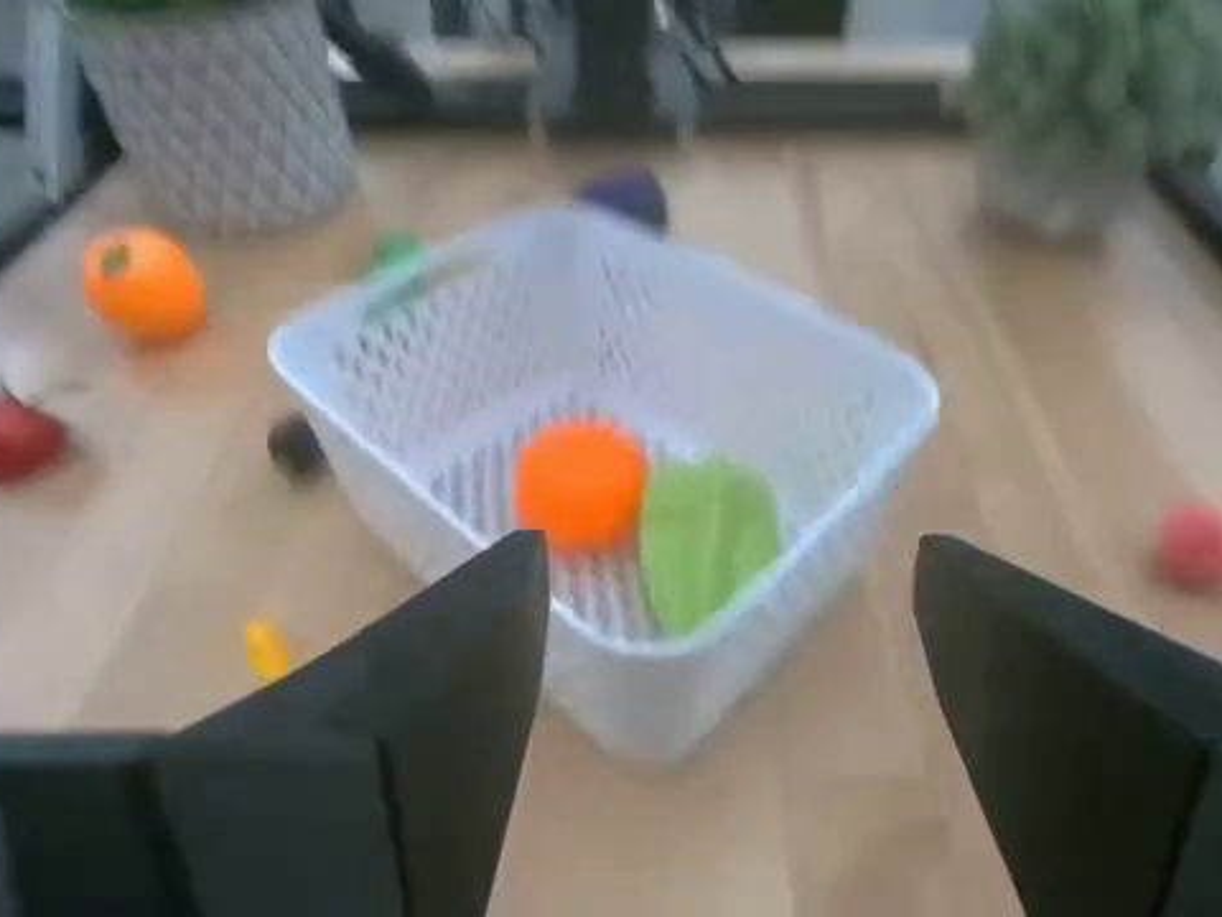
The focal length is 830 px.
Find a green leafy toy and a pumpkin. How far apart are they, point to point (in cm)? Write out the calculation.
Green leafy toy: at (709, 538), depth: about 27.9 cm
Pumpkin: at (141, 276), depth: about 40.4 cm
Difference in the image plane: about 29.6 cm
Depth difference = 40.4 - 27.9 = 12.5 cm
Straight-line distance = sqrt(difference in the image plane^2 + depth difference^2) = sqrt(29.6^2 + 12.5^2) = 32.1 cm
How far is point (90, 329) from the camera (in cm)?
44.1
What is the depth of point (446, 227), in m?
0.516
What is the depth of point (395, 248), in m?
0.445
